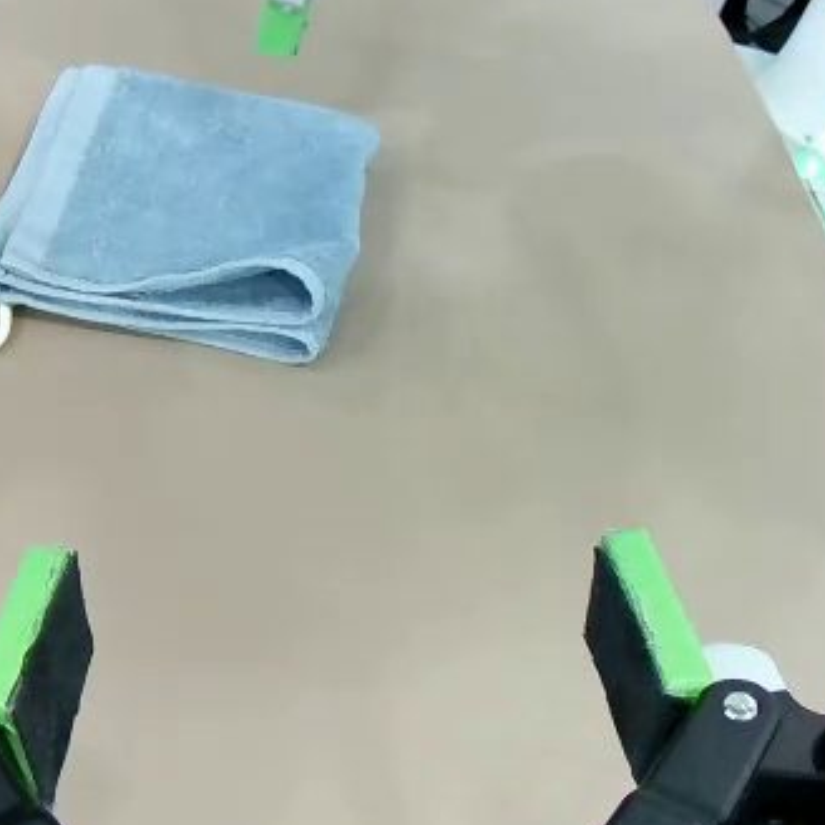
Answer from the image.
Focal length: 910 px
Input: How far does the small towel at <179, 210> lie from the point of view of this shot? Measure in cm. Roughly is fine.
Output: 48
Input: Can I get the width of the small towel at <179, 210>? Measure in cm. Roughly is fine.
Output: 18
